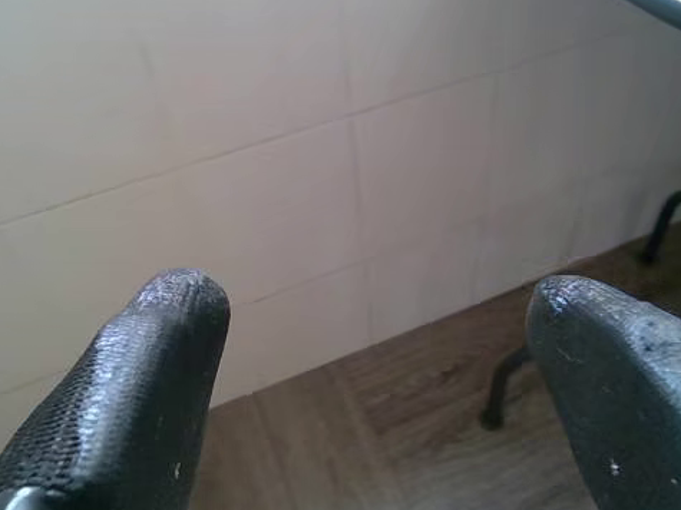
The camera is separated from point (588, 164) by 0.877 metres.
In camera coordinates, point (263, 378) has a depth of 0.942 metres.
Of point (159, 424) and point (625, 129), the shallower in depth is point (159, 424).
